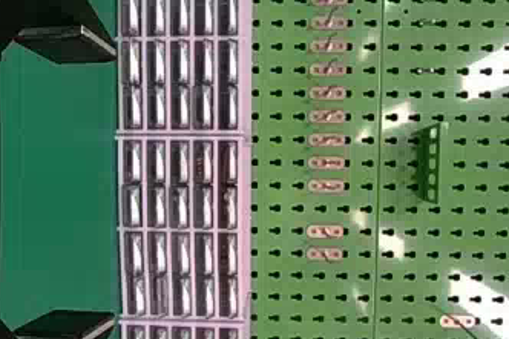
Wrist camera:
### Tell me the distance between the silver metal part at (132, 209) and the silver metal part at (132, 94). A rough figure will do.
Roughly 20 centimeters.

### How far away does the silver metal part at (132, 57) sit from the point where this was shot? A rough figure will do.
Roughly 56 centimeters.

